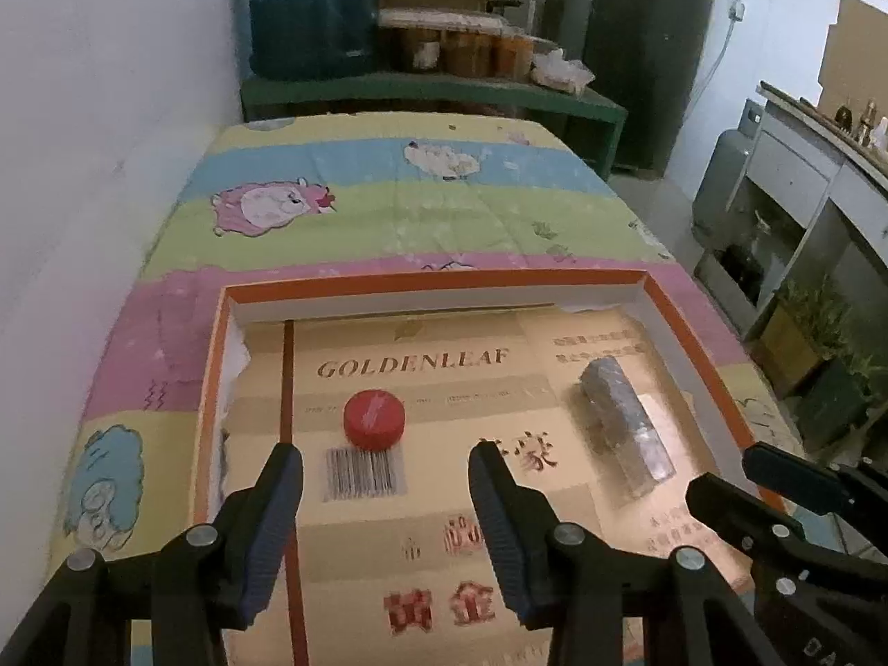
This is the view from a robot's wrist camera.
Operator: Swinging the camera to the left, is the long patterned box at column 624, row 426 lost from view earlier or later than the middle of the current shot?
A. later B. earlier
Robot: B. earlier
Operator: Which side edge of the image, right or left, would the long patterned box at column 624, row 426 reach first if pushed sideways along the shortest route out?
A. right B. left
Robot: A. right
